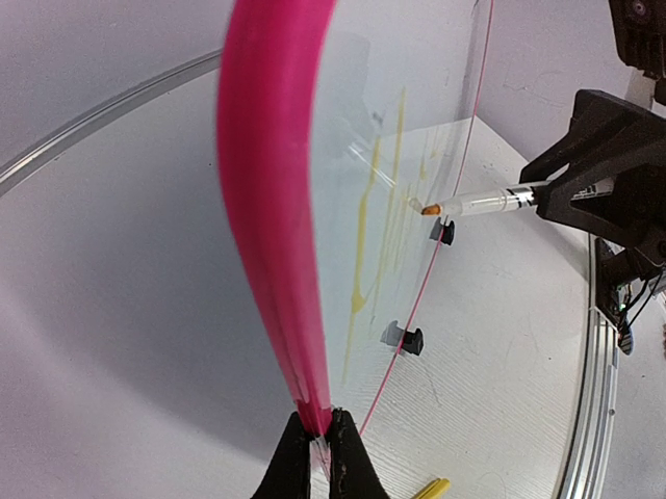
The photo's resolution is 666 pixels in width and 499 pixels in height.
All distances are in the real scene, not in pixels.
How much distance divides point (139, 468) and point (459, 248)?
41.8 centimetres

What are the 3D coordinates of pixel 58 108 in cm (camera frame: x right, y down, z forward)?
(-30.6, -15.6, 31.0)

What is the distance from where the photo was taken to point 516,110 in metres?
0.639

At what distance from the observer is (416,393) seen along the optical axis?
312 millimetres

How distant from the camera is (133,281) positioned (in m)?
0.274

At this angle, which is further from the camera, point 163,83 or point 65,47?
point 163,83

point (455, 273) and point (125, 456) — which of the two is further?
point (455, 273)

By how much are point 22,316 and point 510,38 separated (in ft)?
2.765

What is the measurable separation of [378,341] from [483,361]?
141mm

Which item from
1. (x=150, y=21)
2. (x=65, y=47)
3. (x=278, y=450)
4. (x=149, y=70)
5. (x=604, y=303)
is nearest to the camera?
(x=278, y=450)

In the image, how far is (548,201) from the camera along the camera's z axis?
0.406 feet

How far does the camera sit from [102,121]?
34.5 cm

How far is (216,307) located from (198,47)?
391 millimetres

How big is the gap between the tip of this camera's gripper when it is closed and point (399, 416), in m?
0.238

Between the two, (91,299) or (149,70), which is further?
(149,70)

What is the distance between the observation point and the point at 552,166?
0.132 m

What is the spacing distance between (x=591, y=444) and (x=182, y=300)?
550 millimetres

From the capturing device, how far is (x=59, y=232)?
0.266m

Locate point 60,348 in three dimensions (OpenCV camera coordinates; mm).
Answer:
(-212, 85, 222)

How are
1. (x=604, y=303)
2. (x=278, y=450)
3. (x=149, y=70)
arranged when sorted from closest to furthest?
(x=278, y=450) < (x=149, y=70) < (x=604, y=303)

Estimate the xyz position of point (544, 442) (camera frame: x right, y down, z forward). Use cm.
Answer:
(27.1, 24.4, 32.9)

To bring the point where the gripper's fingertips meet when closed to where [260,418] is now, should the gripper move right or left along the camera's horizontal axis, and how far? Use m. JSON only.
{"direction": "left", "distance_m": 0.051}

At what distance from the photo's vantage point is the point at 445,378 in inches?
13.02

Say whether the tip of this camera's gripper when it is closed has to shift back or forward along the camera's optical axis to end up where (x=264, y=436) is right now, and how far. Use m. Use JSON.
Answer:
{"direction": "forward", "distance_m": 0.156}

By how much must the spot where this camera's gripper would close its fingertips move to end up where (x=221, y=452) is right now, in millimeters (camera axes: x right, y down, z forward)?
(-79, 109, 138)

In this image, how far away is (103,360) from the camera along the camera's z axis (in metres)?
0.233

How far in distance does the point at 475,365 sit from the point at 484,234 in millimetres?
198
